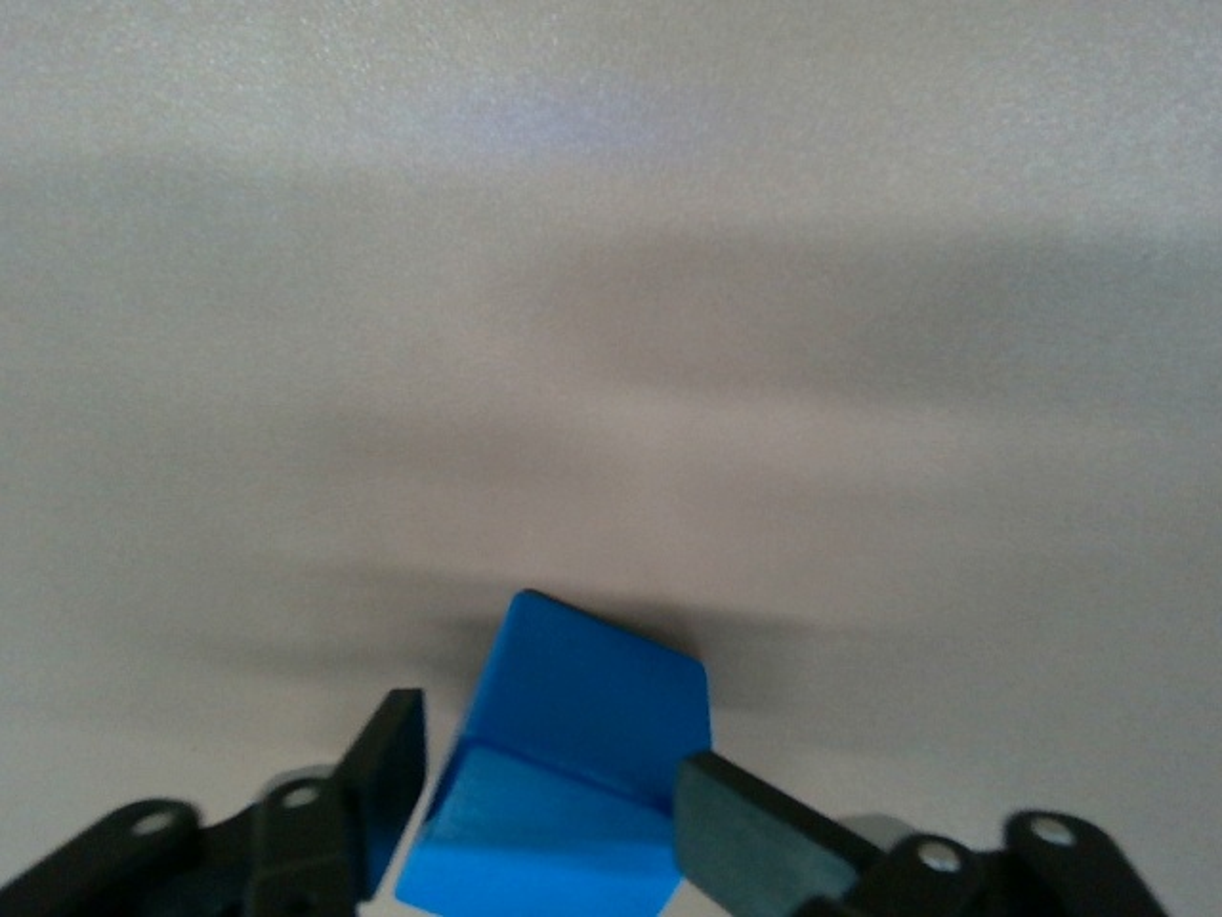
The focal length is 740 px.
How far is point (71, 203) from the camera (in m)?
0.15
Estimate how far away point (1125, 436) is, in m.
0.15
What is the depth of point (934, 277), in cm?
14.1
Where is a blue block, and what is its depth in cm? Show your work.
Location: (548, 816)
Edge pixels: (457, 742), (671, 828)
Size in the image = √((671 − 457)² + (828 − 742)²) = 231 px
Actual size ≈ 4.0 cm
Depth = focal length × actual size ÷ size in the image = 740 × 4.0 ÷ 231 = 12.8 cm
